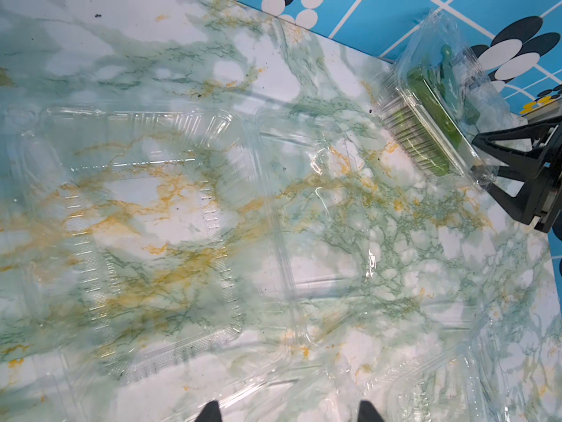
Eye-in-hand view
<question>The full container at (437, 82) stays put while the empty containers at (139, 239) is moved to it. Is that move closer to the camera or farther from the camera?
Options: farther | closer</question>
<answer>farther</answer>
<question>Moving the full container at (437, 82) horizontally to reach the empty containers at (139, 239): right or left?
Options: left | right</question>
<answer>left</answer>
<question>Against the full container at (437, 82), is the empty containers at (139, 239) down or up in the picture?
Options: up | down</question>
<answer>down</answer>
